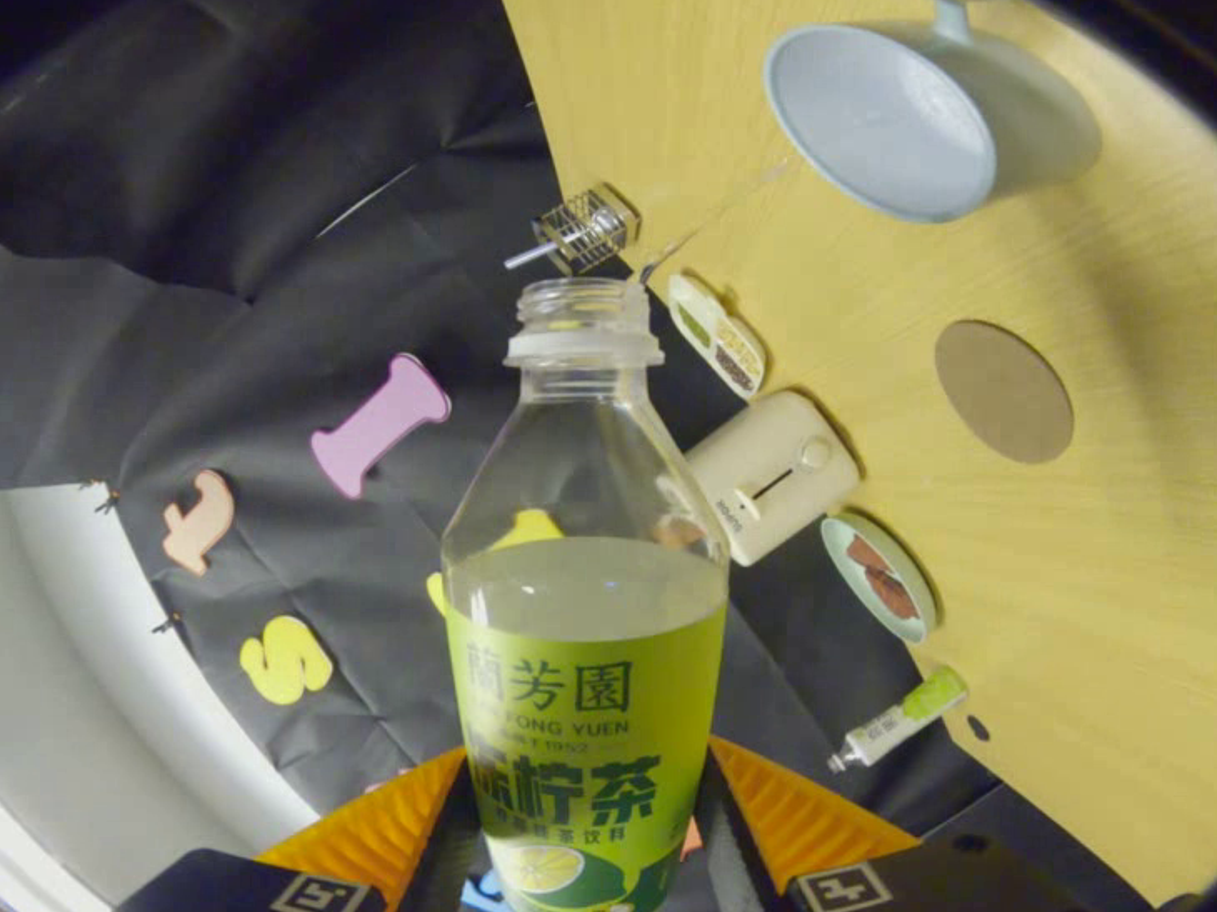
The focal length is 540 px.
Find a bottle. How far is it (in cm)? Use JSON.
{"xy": [584, 551], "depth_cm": 8.9}
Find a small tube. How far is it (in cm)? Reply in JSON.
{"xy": [941, 692], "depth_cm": 54.4}
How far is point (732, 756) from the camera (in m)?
0.117
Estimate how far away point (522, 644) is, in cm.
8.6
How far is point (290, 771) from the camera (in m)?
0.963
